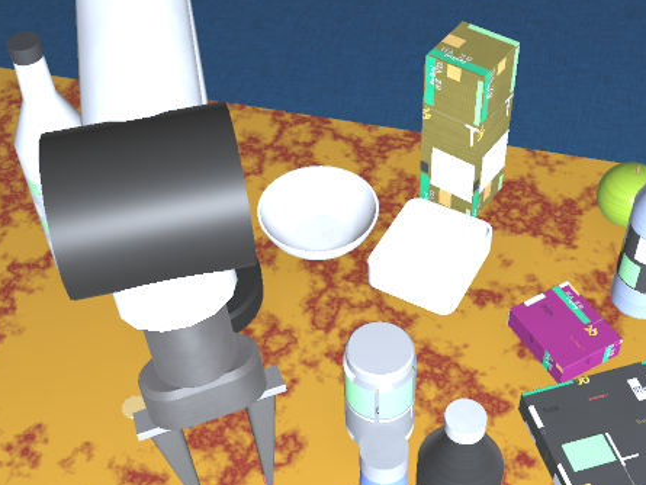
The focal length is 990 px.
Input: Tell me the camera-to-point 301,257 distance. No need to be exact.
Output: roughly 42 inches
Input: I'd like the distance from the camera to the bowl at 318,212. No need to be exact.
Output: roughly 45 inches
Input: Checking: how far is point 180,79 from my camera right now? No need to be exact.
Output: roughly 24 inches
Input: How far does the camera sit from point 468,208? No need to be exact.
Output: roughly 44 inches
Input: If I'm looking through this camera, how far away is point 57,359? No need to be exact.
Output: roughly 40 inches
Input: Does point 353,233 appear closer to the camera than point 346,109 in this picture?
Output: yes
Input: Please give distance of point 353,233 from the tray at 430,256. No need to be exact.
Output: roughly 4 inches
